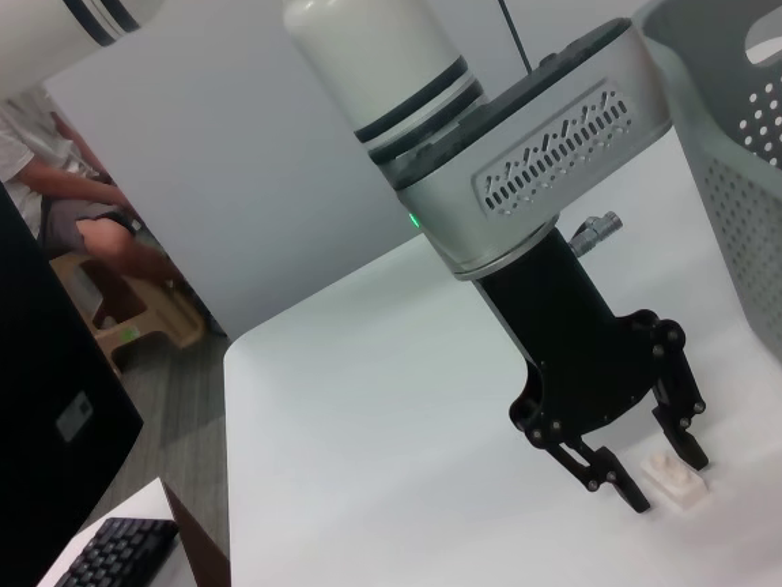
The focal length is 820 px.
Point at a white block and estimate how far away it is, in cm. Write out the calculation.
Position in the image: (667, 470)
Edge pixels: (662, 493), (686, 465)
Apparent span = √((686 - 662)² + (493 - 465)²) = 37 px
Physical span ≈ 1.8 cm
Depth = focal length × physical span / apparent span = 820 × 1.8 / 37 = 39.9 cm
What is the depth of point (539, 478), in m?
0.462
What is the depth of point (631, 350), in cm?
35.4
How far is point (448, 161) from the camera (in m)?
0.305
